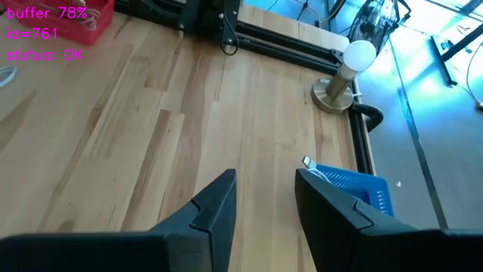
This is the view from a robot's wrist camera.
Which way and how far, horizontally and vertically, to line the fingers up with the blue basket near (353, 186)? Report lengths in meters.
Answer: right: 0.190 m / down: 0.192 m
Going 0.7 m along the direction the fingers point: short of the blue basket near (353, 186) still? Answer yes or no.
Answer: no
